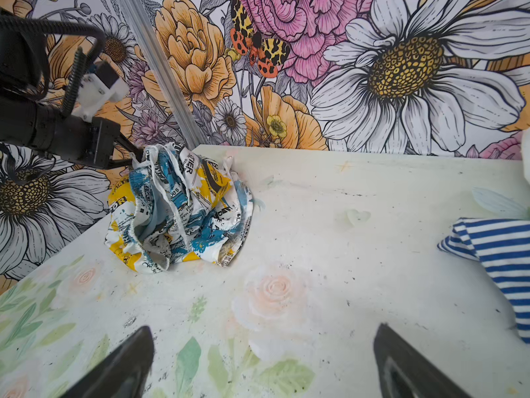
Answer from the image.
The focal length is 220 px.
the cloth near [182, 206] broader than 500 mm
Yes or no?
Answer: No.
